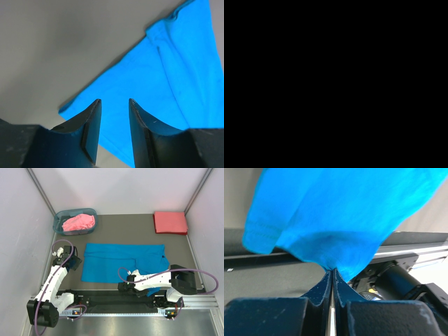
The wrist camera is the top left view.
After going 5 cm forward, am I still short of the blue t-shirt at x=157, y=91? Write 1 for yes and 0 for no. 1
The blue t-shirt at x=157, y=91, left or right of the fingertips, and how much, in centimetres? 8.9 cm right
